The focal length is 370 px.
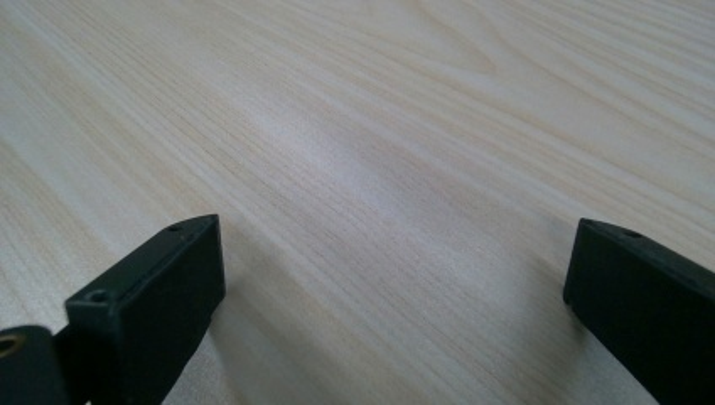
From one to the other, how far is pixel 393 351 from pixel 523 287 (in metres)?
0.040

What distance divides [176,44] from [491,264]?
0.142 metres

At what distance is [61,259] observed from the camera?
106mm

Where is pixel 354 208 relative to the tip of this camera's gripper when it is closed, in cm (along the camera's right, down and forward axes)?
(-0.9, -0.5, 0.0)

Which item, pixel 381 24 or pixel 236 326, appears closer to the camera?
pixel 236 326

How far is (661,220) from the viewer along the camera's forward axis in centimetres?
11.0

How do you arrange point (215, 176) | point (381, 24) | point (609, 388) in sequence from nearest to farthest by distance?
point (609, 388) → point (215, 176) → point (381, 24)

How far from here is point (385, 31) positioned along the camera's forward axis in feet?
0.480

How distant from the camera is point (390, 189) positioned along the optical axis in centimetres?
11.5

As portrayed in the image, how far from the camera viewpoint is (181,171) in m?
0.119

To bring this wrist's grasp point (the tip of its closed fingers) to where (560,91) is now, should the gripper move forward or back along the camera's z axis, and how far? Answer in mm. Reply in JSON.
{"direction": "forward", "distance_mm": 20}

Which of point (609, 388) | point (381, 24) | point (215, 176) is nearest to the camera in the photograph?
point (609, 388)

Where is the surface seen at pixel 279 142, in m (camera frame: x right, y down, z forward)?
(-0.026, -0.020, 0.124)

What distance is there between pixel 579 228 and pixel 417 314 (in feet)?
0.147

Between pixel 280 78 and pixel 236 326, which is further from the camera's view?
pixel 280 78

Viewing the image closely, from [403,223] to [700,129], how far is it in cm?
10.9

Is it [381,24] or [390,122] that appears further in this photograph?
[381,24]

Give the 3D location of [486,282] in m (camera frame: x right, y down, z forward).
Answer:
(0.036, 0.023, 0.102)

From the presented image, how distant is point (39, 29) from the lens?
0.150 metres

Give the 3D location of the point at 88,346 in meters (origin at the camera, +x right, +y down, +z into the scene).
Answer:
(-0.037, 0.020, 0.051)

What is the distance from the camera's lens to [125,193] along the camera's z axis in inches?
4.55

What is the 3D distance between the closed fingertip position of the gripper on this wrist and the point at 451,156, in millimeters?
32

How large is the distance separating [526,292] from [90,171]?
0.140m

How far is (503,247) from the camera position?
0.107 metres

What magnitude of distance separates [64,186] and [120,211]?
23 mm

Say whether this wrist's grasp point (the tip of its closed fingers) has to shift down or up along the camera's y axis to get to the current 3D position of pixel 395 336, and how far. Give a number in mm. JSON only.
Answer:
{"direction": "down", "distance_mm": 29}

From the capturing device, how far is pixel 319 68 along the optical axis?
13.8cm
